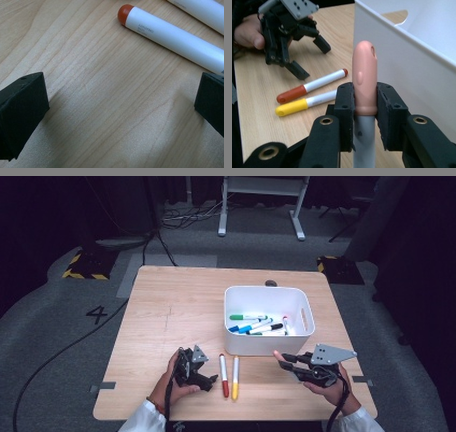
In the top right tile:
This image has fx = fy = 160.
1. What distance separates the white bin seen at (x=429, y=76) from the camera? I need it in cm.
Around 12.4 cm.
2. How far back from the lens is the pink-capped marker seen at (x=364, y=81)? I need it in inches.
Around 4.0 in.
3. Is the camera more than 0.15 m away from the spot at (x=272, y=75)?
Yep.
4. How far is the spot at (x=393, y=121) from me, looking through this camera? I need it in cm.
Around 7.6 cm.
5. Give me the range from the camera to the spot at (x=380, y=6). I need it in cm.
Around 23.7 cm.
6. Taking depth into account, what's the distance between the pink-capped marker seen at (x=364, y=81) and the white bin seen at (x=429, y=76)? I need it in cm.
Around 6.0 cm.
